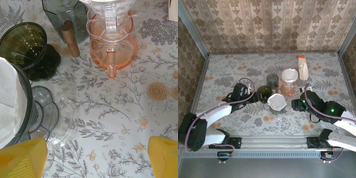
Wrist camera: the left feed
How far does point (109, 116) lie from the point of view of this shot? Answer in a sentence.
Answer:
It's 0.287 m away.
Straight-line distance, point (5, 55) to point (103, 166)? Answer in a sentence.
Answer:
I'd say 0.289 m.
Where along the depth axis is point (145, 153), counting from the camera? Tell me briefly.
Answer:
Somewhere near 0.255 m.
